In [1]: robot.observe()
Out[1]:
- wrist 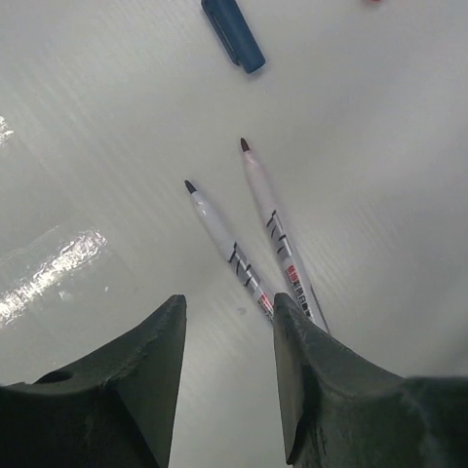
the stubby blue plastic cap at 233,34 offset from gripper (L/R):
Right 0.1 cm
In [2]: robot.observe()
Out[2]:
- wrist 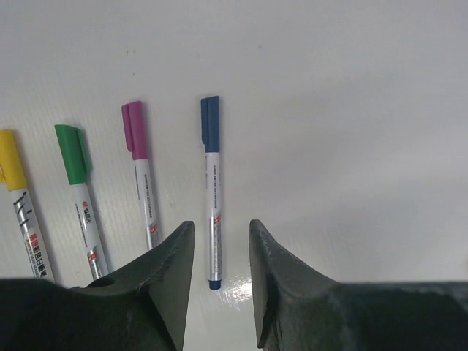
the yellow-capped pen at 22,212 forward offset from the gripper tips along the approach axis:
3.0 cm
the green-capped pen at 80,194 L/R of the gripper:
Left
